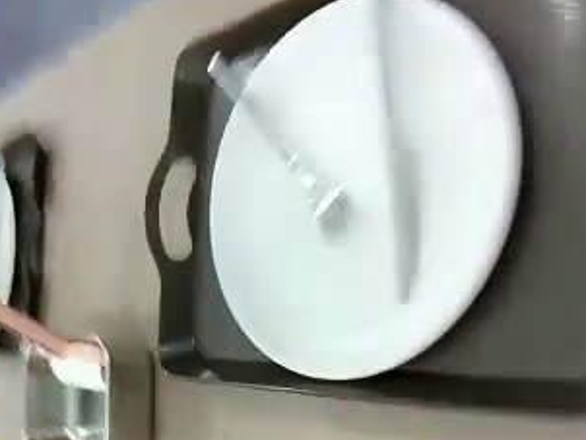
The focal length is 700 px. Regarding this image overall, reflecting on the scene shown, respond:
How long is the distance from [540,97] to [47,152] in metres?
0.652

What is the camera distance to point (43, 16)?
127.77 inches

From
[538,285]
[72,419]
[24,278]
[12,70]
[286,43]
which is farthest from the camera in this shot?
[12,70]

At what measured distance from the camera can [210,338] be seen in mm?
567

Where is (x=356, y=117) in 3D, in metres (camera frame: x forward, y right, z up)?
(0.472, 0.043, 0.069)

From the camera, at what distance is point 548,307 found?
1.198 feet

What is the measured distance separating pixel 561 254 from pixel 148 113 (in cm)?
45.3

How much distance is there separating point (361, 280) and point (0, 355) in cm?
64.4

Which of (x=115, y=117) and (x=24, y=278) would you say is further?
(x=24, y=278)

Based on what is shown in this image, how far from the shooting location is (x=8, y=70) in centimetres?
348.0

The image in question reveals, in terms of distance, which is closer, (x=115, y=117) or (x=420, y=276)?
(x=420, y=276)

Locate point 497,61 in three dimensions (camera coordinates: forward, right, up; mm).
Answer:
(398, 121, 94)

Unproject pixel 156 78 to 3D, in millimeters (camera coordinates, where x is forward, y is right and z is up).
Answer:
(686, -134, 143)

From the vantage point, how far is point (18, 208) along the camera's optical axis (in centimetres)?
89.5

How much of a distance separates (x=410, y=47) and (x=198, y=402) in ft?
1.094

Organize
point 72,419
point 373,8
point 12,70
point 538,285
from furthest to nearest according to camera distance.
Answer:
point 12,70 > point 72,419 > point 373,8 > point 538,285

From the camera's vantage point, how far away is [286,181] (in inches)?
20.10

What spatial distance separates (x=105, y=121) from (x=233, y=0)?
0.730 ft

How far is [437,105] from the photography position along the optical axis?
0.422 meters

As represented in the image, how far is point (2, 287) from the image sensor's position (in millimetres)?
896

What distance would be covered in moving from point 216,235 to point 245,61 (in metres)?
0.149

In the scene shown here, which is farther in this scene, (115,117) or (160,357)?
(115,117)

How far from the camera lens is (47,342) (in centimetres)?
61.2
